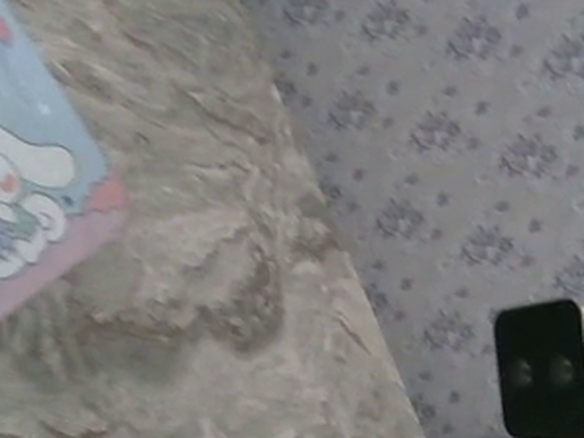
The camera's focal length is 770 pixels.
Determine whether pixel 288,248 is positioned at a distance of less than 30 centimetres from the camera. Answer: no
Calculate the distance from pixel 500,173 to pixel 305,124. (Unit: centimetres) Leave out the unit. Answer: 18.8
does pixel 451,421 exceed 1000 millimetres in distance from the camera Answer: no
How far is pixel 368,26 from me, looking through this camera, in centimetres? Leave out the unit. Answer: 72.6
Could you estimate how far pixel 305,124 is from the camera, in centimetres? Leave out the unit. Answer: 74.8
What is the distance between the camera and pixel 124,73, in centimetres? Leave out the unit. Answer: 53.5
